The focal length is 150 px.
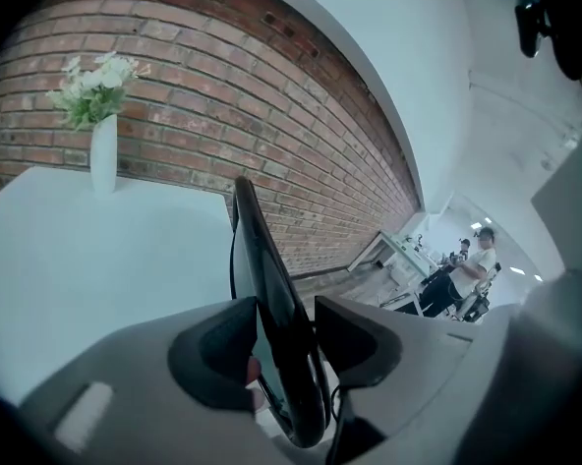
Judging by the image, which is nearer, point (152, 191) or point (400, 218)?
point (152, 191)

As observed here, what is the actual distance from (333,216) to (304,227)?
0.806 feet

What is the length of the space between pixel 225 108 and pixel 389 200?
60.97 inches

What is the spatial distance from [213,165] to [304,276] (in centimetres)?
131.0

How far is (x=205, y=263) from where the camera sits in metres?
0.283

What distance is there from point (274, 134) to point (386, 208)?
144.6 centimetres

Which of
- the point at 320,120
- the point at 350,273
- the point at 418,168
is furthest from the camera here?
the point at 350,273

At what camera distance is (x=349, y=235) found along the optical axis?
1.368m

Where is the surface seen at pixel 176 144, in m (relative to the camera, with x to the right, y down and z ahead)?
(-0.350, -0.269, 0.341)

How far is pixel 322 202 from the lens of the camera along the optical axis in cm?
85.3

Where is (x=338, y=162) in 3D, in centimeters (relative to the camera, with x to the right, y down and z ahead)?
(24.8, -36.0, 70.4)

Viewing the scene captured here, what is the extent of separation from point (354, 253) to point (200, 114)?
1956 millimetres

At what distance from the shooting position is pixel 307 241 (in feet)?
3.497

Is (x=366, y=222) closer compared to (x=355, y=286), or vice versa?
(x=366, y=222)

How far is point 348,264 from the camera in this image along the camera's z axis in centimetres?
204.6

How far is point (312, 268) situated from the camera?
1473mm

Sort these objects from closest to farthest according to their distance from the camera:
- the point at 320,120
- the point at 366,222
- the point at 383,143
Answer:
the point at 320,120, the point at 383,143, the point at 366,222

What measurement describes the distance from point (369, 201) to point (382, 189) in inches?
6.77

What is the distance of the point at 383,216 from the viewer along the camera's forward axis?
153.1 cm

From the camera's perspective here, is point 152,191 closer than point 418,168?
Yes

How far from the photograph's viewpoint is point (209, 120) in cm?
34.7

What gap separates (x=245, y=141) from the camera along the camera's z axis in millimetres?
443

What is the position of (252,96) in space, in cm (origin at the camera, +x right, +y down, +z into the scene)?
(-12.0, -42.2, 35.2)
